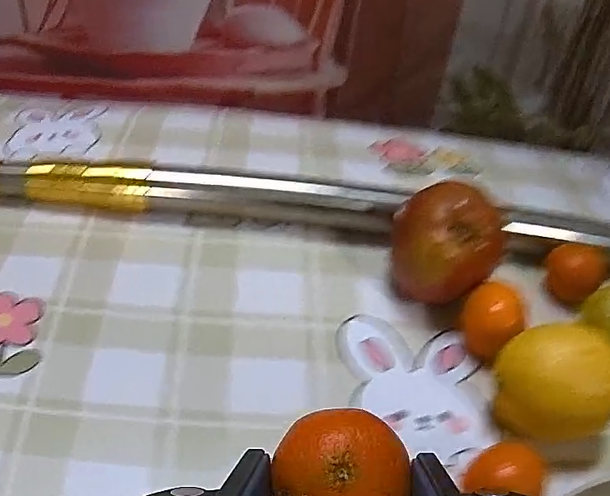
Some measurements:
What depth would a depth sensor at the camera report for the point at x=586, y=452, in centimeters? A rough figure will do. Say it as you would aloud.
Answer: Twenty-six centimetres
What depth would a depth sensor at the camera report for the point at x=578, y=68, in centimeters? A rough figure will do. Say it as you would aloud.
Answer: Sixty-seven centimetres
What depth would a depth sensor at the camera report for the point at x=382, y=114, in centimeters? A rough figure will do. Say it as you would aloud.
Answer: Seventy centimetres
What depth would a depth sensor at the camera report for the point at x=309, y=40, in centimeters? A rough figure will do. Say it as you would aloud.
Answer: Sixty-three centimetres
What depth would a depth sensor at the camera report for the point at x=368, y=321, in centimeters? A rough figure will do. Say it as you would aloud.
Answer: Thirty-one centimetres
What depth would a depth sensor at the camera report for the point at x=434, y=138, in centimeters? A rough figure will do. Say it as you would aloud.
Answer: Forty-nine centimetres
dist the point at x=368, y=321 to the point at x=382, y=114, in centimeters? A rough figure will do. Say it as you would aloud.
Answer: Forty-three centimetres
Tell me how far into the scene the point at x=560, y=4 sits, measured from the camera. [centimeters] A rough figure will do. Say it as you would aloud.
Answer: Sixty-one centimetres
